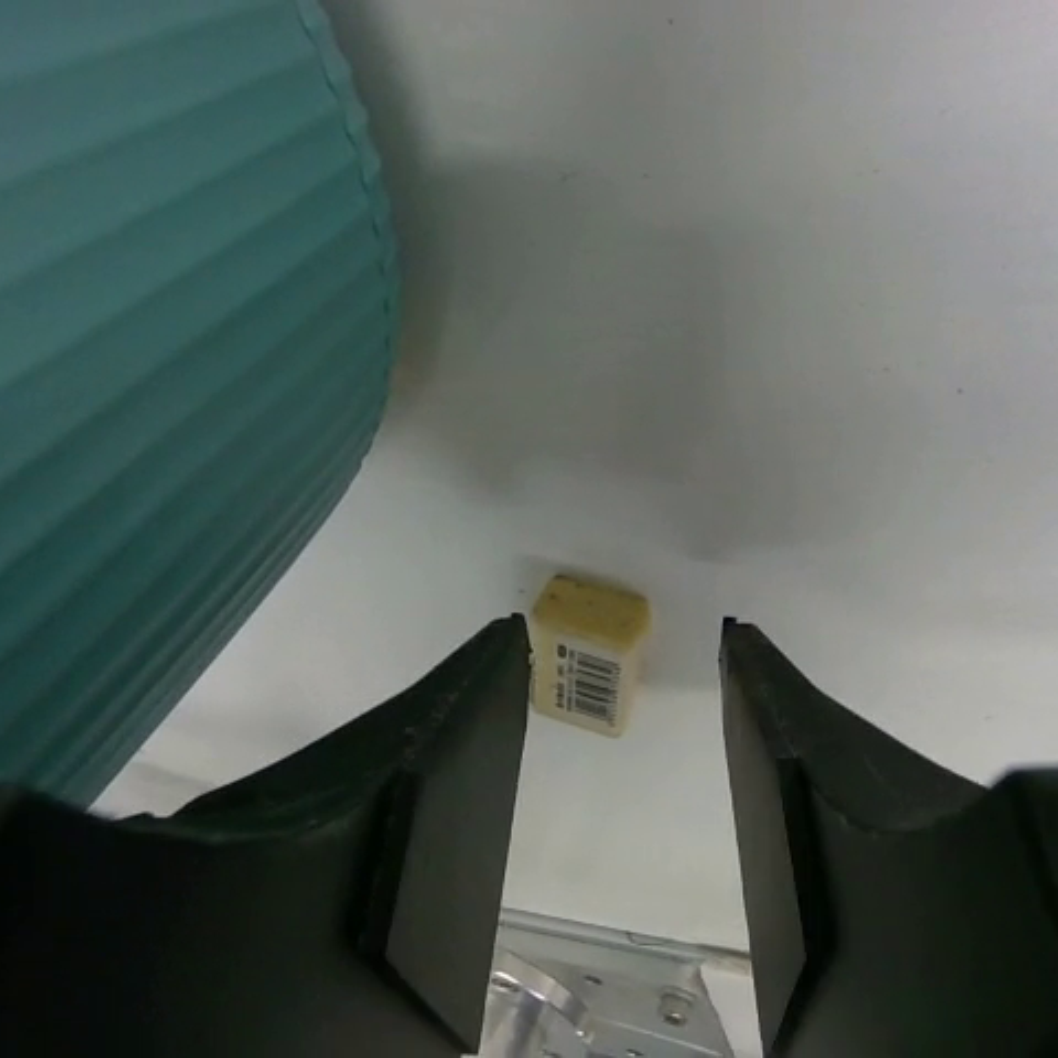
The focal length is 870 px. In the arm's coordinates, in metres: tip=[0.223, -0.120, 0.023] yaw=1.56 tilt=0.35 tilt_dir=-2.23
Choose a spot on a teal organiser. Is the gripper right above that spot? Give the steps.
Teal organiser: pixel (175, 258)
Spot straight below the gripper: (658, 554)
Error right in the image ~ -0.030 m
Error up in the image ~ 0.078 m
Image right, in the arm's axes = (cos(yaw), sin(yaw)) = (cos(1.56), sin(1.56)) = (0.011, 1.000)
Image up, in the arm's axes = (-sin(yaw), cos(yaw)) = (-1.000, 0.011)
Move = error right * image right + error up * image up = -0.030 * (0.011, 1.000) + 0.078 * (-1.000, 0.011) = (-0.078, -0.029) m
Target = tip + move = (0.223, -0.120) + (-0.078, -0.029) = (0.145, -0.149) m
Distance to move = sqrt((-0.078)**2 + (-0.029)**2) = 0.083 m
Lined up (within 0.02 m)? 0.083 >= 0.02, so no
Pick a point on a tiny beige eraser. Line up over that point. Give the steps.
Tiny beige eraser: pixel (591, 627)
Spot straight below the gripper: (658, 554)
Error right in the image ~ -0.012 m
Error up in the image ~ -0.014 m
Image right, in the arm's axes = (cos(yaw), sin(yaw)) = (cos(1.56), sin(1.56)) = (0.011, 1.000)
Image up, in the arm's axes = (-sin(yaw), cos(yaw)) = (-1.000, 0.011)
Move = error right * image right + error up * image up = -0.012 * (0.011, 1.000) + (-0.014) * (-1.000, 0.011) = (0.014, -0.012) m
Target = tip + move = (0.223, -0.120) + (0.014, -0.012) = (0.237, -0.132) m
Distance to move = sqrt(0.014**2 + (-0.012)**2) = 0.018 m
Lined up already (within 0.02 m)? 0.018 < 0.02, so yes
